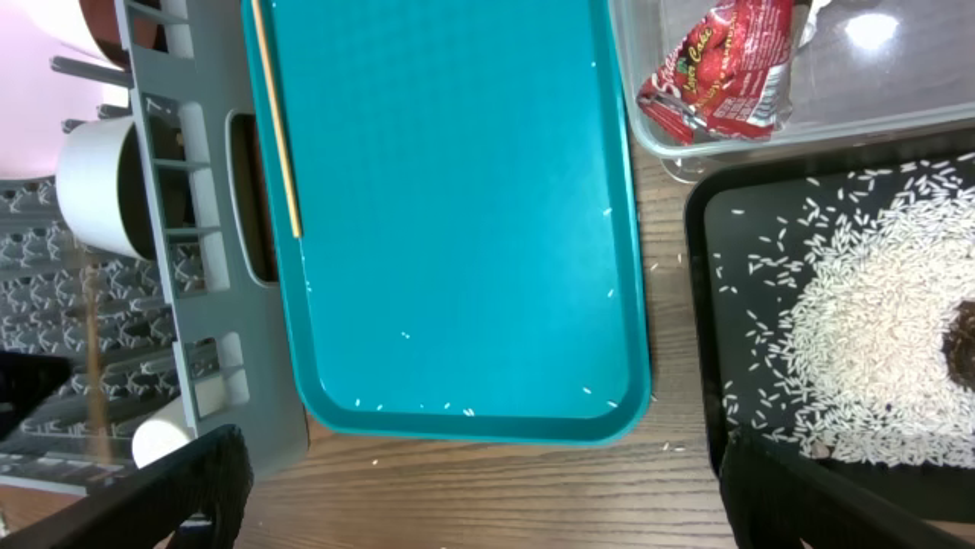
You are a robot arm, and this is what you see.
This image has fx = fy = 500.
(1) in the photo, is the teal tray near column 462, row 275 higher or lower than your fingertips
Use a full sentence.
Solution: In the photo, the teal tray near column 462, row 275 appears higher than the fingertips.
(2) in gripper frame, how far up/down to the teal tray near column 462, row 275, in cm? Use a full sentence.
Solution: For the arm to point straight at the teal tray near column 462, row 275, its up/down shift in gripper coordinates is 8.6 centimetres down.
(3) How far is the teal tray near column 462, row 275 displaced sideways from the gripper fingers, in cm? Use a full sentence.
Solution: For the fingers to line up with the teal tray near column 462, row 275, the hand should shift 1.8 centimetres left.
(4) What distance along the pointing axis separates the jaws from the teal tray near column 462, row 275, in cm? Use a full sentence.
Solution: Measured along the approach axis, the fingertips are short of the teal tray near column 462, row 275 by 26.7 centimetres.
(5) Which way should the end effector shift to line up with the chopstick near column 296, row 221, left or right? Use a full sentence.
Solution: Relative to the end effector, the chopstick near column 296, row 221 falls on the left.
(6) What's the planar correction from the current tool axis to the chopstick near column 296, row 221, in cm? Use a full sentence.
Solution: In the gripper's frame, pointing the fingers straight at the chopstick near column 296, row 221 calls for a shift of 16.4 centimetres left and 6.7 centimetres down.
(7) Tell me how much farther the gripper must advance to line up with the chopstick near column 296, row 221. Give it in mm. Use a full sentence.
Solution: Counting only the direction the gripper points, the chopstick near column 296, row 221 is ahead of the jaw tips by 334 millimetres.
